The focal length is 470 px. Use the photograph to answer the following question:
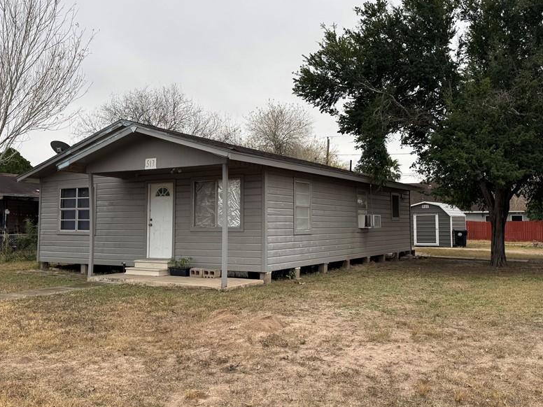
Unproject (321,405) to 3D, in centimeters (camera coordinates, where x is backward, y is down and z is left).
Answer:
(-342, 147, -37)

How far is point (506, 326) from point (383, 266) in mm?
8638

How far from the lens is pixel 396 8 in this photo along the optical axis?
13.8m

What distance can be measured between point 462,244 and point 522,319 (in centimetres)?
2126

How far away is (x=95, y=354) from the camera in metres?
4.79

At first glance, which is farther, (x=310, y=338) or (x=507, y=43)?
(x=507, y=43)

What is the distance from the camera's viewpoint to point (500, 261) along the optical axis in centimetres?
1423

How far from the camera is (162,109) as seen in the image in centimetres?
3363

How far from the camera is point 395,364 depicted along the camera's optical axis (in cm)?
428

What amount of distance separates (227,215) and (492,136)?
6.64 m

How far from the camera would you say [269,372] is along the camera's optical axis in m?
4.16

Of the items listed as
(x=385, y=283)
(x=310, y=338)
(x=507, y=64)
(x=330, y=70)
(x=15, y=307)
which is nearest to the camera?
(x=310, y=338)

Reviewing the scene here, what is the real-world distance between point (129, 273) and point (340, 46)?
28.0ft

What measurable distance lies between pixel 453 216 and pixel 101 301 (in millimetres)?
22661

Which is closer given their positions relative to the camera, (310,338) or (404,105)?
(310,338)

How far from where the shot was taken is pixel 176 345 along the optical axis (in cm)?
501

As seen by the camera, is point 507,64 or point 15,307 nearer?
point 15,307

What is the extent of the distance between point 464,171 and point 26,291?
9.73 m

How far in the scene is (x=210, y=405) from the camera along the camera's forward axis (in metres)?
3.45

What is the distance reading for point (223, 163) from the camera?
346 inches

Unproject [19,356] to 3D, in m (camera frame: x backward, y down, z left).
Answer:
(-4.74, 1.49, 2.45)

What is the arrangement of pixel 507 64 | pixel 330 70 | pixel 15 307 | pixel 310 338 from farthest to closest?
pixel 330 70 > pixel 507 64 > pixel 15 307 > pixel 310 338

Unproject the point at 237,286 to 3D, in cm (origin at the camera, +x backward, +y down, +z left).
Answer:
(-898, 157, 63)
